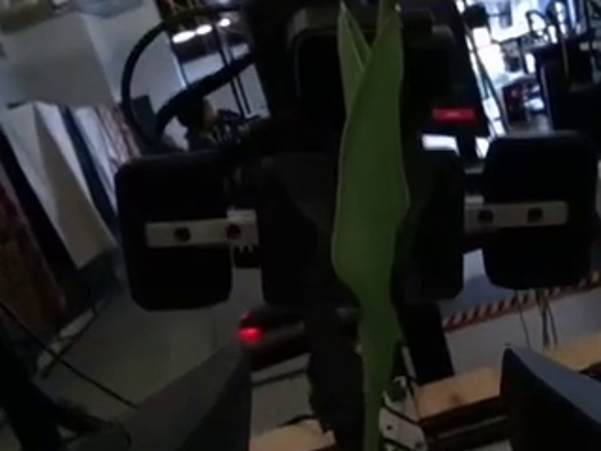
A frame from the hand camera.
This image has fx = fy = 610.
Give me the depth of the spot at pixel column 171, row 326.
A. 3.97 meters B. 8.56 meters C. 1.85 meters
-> A
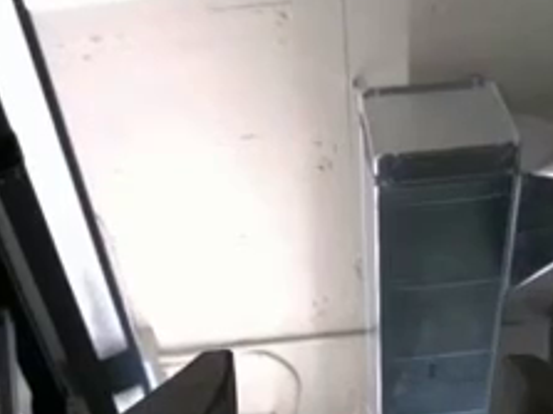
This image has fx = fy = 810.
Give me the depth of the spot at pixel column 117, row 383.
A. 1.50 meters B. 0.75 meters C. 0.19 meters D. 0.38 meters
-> A
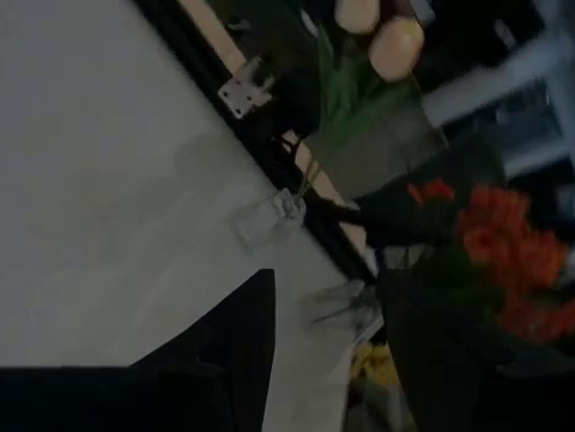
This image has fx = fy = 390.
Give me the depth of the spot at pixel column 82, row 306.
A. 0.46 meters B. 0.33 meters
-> B
